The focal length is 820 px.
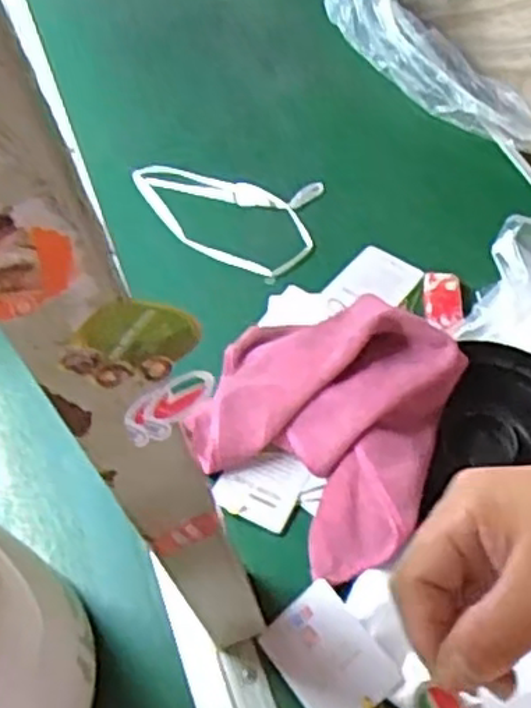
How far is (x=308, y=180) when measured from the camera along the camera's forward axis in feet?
2.217

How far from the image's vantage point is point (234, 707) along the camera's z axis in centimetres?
46.4

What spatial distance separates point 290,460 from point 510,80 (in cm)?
42.5

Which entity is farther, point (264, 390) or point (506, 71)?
point (506, 71)

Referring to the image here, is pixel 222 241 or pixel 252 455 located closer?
pixel 252 455

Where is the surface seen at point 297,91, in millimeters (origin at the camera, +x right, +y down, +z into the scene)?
(30, -245, 752)

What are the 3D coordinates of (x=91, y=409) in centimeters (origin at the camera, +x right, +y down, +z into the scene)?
(-5.1, 1.6, 24.5)

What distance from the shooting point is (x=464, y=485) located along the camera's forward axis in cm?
32.3

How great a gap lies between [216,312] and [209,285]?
2.8cm

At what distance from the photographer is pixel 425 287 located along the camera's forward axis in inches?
23.51

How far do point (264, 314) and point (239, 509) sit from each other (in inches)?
6.18

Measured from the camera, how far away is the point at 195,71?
0.771 meters

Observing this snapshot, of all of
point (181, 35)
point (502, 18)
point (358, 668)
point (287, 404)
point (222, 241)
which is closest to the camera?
point (358, 668)

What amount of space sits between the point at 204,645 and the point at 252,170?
1.258 feet

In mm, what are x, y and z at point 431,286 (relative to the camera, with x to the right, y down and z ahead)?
(121, -49, 595)

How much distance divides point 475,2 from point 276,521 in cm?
52.7

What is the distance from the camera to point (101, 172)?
704 millimetres

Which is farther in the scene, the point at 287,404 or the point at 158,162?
the point at 158,162

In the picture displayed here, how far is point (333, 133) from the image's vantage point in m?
0.709

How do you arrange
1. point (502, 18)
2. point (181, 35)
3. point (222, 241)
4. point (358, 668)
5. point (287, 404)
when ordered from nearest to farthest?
point (358, 668)
point (287, 404)
point (222, 241)
point (502, 18)
point (181, 35)

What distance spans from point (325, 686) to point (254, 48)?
1.927 ft

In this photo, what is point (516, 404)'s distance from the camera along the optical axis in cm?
53.2

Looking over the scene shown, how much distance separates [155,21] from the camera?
2.771 ft
